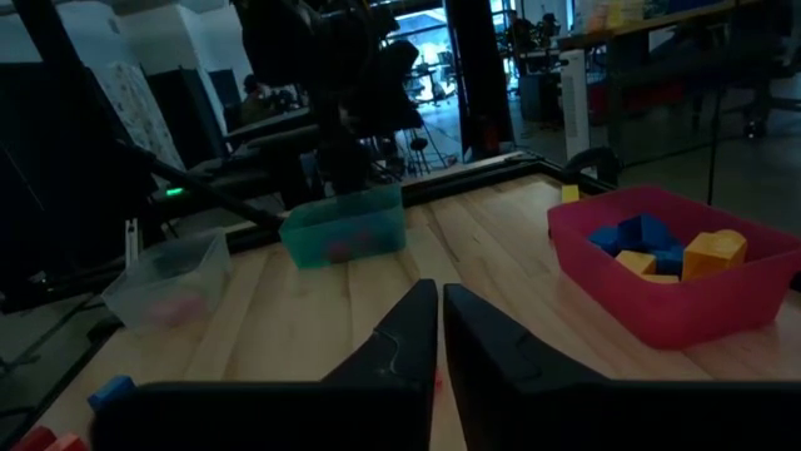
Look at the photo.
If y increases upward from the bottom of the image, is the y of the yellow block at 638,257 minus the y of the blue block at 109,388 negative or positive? positive
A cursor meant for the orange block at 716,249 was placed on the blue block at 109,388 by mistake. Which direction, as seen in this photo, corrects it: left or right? right
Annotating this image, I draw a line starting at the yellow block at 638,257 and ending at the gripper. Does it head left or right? left
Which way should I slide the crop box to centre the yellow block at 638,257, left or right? right
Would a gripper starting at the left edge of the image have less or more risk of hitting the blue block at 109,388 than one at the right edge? more
